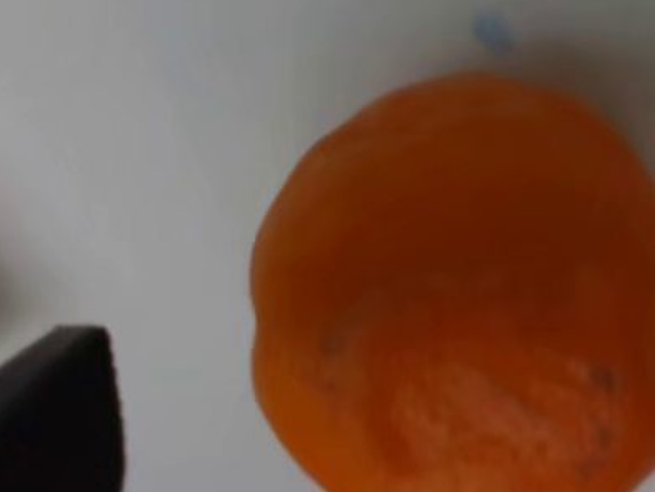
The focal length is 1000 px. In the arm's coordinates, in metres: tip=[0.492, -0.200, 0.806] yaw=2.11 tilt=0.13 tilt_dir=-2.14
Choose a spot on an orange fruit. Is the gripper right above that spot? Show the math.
Orange fruit: pixel (477, 274)
Where the gripper would land: (510, 288)
Offset right in the image ≈ -0.005 m
Offset up in the image ≈ 0.001 m
Image right, in the arm's axes = (cos(yaw), sin(yaw)) = (cos(2.11), sin(2.11)) = (-0.513, 0.858)
Image up, in the arm's axes = (-sin(yaw), cos(yaw)) = (-0.858, -0.513)
Move = offset right * image right + offset up * image up = -0.005 * (-0.513, 0.858) + 0.001 * (-0.858, -0.513) = (0.002, -0.005) m
Goal = tip + move = (0.492, -0.200) + (0.002, -0.005) = (0.494, -0.205) m
Length of the move = sqrt(0.002^2 + (-0.005)^2) = 0.005 m
Lined up (within 0.02 m)? 0.005 < 0.02, so yes
